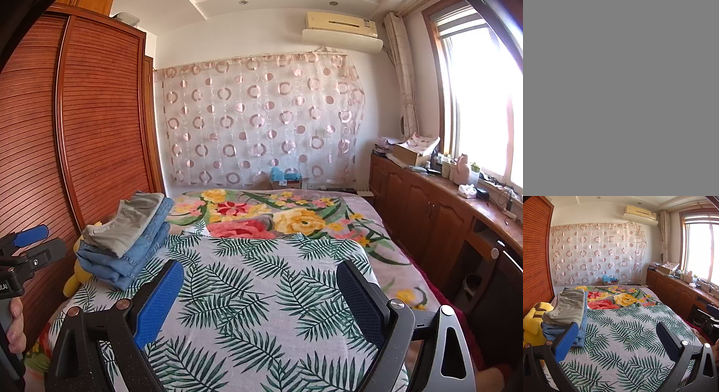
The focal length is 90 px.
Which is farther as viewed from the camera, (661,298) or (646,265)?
(646,265)

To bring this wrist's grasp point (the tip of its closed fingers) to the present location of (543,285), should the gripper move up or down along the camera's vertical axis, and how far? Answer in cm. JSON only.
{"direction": "up", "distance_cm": 14.2}

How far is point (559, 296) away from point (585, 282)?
5.654ft

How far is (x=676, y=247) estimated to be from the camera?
1606 mm

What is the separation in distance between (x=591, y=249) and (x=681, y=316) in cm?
214.3

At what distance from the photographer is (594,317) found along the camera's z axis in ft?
1.412

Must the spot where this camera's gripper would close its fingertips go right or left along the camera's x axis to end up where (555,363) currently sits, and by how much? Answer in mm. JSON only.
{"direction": "left", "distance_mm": 37}

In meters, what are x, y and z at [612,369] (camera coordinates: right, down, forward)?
(-0.024, 0.225, 0.211)

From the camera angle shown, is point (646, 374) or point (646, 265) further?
point (646, 265)

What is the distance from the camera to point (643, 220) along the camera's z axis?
1.587 m

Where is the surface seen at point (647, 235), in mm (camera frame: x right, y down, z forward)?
(636, -1420, 1867)

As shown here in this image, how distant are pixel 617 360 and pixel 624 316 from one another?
23.9cm

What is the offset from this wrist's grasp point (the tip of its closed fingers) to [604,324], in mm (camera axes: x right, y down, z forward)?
(-67, 93, 264)

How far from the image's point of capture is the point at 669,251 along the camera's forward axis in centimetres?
180.0

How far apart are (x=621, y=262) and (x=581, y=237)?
1058 millimetres

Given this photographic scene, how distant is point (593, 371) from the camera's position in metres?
0.195

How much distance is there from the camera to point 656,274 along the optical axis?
74.75 inches

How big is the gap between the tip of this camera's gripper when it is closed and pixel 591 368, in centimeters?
21.5

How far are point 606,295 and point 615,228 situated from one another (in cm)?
152.7

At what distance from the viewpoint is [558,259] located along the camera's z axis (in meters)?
1.613

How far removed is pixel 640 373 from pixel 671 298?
1.607m

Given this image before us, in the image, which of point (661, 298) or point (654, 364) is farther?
point (661, 298)

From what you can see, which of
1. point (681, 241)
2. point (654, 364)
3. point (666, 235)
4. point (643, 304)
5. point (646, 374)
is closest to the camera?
point (646, 374)

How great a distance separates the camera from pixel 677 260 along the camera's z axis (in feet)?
5.535

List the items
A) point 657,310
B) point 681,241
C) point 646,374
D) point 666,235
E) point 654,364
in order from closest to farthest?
point 646,374 → point 654,364 → point 657,310 → point 681,241 → point 666,235

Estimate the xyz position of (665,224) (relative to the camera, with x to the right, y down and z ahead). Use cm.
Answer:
(103.9, -160.3, 152.2)

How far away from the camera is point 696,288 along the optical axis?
112.1cm
